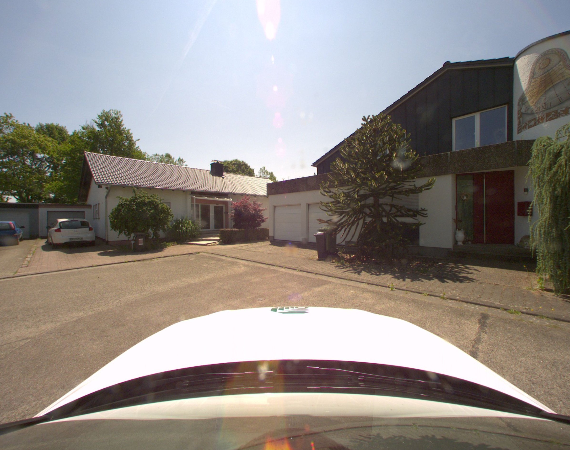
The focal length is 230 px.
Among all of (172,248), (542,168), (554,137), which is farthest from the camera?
(172,248)

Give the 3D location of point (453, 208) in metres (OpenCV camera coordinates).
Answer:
(5.96, -0.59, 8.17)

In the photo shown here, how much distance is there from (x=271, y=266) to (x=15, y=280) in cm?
687

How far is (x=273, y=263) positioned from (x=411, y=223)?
18.0 feet

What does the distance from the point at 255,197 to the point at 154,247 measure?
10683mm

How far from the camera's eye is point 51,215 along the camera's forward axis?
1871 cm

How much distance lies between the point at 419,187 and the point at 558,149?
13.1 ft

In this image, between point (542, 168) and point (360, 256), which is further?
point (360, 256)

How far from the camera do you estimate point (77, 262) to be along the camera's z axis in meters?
8.71

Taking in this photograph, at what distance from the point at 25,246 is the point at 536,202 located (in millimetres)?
21721

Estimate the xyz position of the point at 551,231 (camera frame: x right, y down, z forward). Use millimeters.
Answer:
(4785, 120, 4156)

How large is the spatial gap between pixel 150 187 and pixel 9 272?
8.20 meters

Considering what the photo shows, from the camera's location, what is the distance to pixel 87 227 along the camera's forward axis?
42.1 ft

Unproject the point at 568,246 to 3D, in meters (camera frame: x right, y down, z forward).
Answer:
(5.20, 0.40, 4.25)

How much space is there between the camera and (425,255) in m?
8.47

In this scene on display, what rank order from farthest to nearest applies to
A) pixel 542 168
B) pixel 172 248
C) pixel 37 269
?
pixel 172 248
pixel 37 269
pixel 542 168

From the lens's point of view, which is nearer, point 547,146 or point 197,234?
point 547,146

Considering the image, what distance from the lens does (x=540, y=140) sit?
467cm

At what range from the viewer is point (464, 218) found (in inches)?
329

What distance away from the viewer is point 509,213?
785cm

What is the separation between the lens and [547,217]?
4.21 m

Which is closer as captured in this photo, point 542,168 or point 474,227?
point 542,168

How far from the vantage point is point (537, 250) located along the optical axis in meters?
4.34
